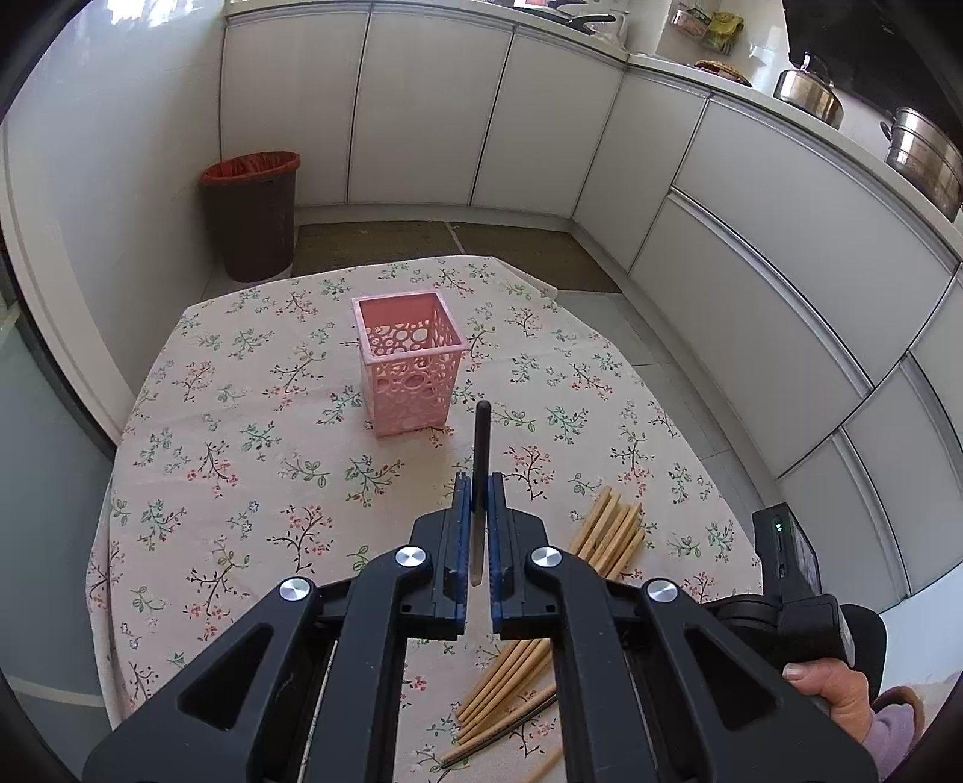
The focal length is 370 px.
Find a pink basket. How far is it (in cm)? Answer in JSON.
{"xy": [409, 361], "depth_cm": 25.5}
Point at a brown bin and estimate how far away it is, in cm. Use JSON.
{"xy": [253, 217], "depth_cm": 67.0}
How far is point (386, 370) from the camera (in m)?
0.25
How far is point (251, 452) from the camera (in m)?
0.28
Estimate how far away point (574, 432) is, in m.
0.37
